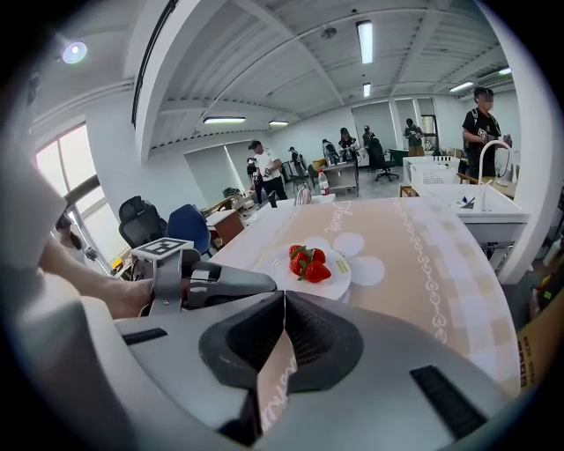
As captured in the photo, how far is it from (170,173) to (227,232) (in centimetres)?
298.6

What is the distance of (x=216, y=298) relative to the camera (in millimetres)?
134

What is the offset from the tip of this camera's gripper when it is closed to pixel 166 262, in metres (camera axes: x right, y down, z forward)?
(-0.118, -0.014, 0.003)

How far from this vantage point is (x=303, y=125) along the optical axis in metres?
4.276

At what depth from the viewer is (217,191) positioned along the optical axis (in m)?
3.995

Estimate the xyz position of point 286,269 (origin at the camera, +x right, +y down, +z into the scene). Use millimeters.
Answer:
(3, 72, 211)

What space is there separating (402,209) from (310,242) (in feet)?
0.817

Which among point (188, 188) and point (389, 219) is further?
point (188, 188)

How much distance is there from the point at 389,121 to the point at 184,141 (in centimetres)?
680.9

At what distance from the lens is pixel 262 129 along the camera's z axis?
464.6cm

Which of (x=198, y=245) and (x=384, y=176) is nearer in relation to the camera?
(x=198, y=245)

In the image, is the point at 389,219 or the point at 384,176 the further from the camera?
the point at 384,176

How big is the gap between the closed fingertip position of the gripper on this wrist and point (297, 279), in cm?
9.1

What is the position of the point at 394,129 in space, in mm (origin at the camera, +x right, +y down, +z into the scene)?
(3973, -3481, 3359)

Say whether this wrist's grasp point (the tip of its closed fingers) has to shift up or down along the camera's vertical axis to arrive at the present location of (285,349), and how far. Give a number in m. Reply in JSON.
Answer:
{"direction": "down", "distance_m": 0.097}

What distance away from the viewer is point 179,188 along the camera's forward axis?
3.052m

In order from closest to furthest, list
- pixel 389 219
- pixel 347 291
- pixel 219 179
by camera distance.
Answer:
pixel 347 291
pixel 389 219
pixel 219 179

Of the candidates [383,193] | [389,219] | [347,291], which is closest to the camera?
[347,291]

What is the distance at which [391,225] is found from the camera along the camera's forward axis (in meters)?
0.238

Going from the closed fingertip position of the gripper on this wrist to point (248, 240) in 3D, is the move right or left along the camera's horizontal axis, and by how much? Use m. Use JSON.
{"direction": "left", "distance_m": 0.105}

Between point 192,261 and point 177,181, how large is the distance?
421.9cm

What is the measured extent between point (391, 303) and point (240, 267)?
294mm

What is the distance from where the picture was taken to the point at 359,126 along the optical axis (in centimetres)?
382.5

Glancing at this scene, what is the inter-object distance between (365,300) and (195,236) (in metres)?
1.507

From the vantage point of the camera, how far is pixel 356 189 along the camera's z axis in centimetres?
278.9

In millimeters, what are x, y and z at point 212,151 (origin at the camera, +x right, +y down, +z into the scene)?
(-2340, -2430, 3682)

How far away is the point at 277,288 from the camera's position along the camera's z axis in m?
0.170
